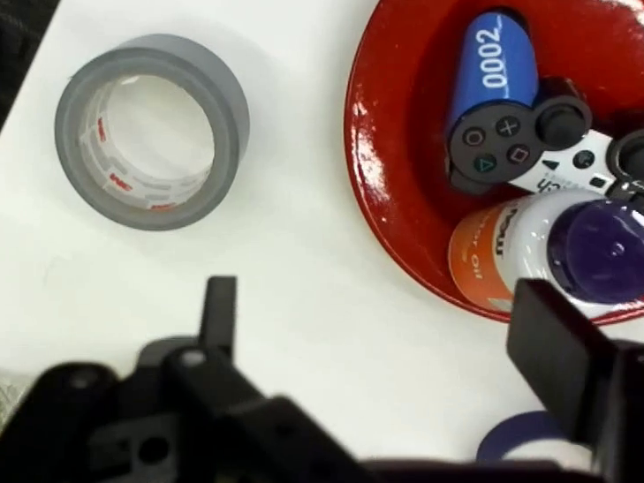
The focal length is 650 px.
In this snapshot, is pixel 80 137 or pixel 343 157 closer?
pixel 80 137

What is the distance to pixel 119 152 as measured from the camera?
1.298 feet

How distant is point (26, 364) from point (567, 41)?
418 millimetres

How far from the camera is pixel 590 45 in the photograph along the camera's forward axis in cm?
36.2

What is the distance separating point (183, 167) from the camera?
0.400m

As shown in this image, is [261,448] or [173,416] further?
[173,416]

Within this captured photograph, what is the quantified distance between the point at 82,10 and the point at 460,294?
284 mm

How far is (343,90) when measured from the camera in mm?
381

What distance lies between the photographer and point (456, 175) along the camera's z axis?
0.355m

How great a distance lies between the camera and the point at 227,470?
3.77 inches

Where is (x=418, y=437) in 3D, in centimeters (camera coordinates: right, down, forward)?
(7.0, 14.5, 48.7)

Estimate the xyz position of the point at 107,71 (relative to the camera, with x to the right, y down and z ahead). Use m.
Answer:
(-0.111, -0.088, 0.326)

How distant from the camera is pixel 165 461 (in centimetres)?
11.4

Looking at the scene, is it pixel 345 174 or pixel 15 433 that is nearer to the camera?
pixel 15 433

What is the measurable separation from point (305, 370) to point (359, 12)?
24.4 centimetres

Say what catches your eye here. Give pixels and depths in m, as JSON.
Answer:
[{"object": "grey tape", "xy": [230, 121], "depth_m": 0.340}, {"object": "game controller", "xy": [494, 99], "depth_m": 0.329}, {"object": "purple cap", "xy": [609, 248], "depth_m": 0.286}, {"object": "red plate", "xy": [392, 214], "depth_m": 0.389}]

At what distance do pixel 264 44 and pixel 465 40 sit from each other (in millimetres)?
110

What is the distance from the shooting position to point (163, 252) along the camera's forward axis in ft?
1.400
